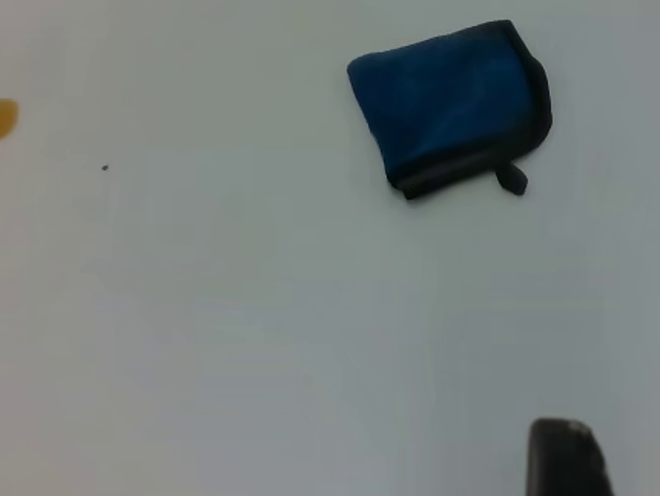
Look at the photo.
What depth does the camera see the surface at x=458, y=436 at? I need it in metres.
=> Around 0.478 m.
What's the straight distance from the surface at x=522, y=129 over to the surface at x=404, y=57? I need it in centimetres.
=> roughly 9.2 cm
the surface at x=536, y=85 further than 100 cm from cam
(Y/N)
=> N.
